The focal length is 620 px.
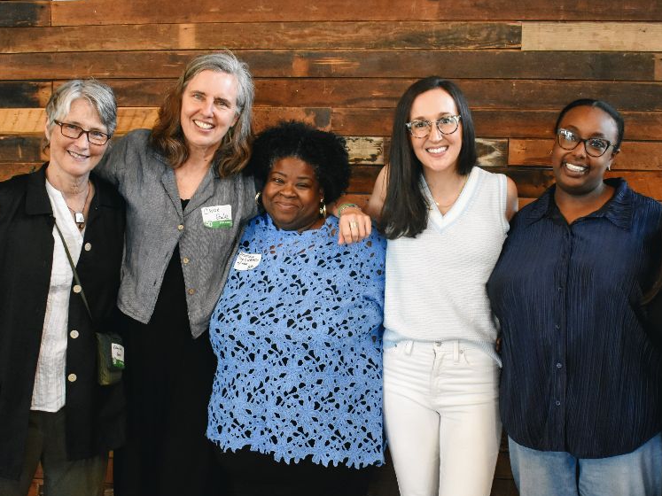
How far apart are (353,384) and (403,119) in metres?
0.90

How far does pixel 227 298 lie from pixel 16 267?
0.66 metres

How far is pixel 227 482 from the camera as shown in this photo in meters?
2.30

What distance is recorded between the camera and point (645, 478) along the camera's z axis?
1.81 meters

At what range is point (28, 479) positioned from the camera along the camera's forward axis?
6.89 feet

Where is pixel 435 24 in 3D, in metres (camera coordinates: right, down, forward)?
(0.43, -0.92, 2.55)

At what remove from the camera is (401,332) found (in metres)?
2.01

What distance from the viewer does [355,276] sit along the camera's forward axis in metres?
2.04

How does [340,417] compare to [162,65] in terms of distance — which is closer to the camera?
[340,417]

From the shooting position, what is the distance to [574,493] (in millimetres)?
1905

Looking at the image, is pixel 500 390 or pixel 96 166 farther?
pixel 96 166

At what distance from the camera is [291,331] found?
1951 mm

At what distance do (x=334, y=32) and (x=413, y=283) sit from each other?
1205mm

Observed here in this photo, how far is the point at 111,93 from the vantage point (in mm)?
2120

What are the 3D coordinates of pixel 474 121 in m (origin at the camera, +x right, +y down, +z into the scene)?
(0.59, -0.52, 2.52)

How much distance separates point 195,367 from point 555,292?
124cm

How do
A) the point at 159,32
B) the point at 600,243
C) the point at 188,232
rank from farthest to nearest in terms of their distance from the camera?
the point at 159,32 → the point at 188,232 → the point at 600,243

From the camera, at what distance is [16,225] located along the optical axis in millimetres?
2025

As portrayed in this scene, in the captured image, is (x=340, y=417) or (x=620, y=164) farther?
(x=620, y=164)

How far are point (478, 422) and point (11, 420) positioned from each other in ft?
4.89

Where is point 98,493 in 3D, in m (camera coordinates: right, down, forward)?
(-0.82, 0.87, 2.20)

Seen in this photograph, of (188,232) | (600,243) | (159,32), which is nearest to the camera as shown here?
(600,243)

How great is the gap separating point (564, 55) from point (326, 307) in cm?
147
